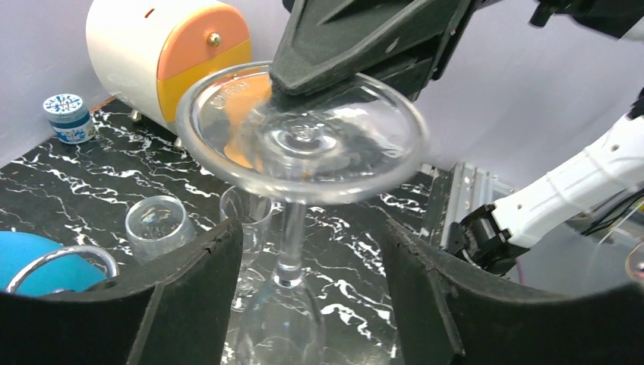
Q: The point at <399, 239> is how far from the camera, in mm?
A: about 115 millimeters
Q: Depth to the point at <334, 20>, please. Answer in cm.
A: about 12.0 centimeters
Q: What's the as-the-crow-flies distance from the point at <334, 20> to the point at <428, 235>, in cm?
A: about 56.1 centimeters
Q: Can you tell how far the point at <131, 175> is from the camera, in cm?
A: about 58.5 centimeters
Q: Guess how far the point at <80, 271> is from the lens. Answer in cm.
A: about 25.0 centimeters
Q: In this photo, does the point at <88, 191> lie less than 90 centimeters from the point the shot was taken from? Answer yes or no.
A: yes
